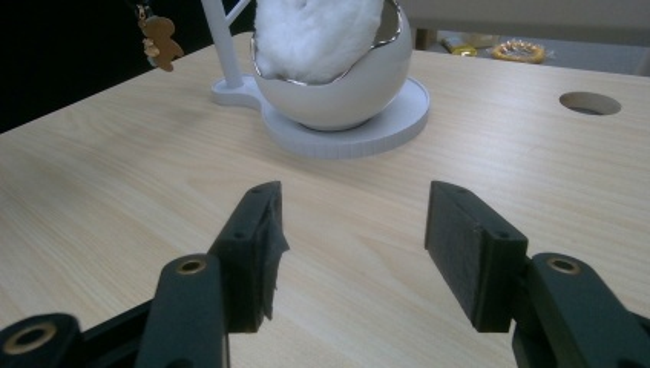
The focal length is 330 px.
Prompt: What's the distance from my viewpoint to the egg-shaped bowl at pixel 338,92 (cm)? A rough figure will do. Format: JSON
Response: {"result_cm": 24}

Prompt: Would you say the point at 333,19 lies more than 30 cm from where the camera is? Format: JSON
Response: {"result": false}

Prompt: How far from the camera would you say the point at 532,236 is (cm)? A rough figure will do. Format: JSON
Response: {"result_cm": 21}

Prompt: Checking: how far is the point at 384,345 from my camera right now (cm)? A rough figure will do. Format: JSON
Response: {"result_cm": 17}

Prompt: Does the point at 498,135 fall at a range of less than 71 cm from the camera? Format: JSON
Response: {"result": true}

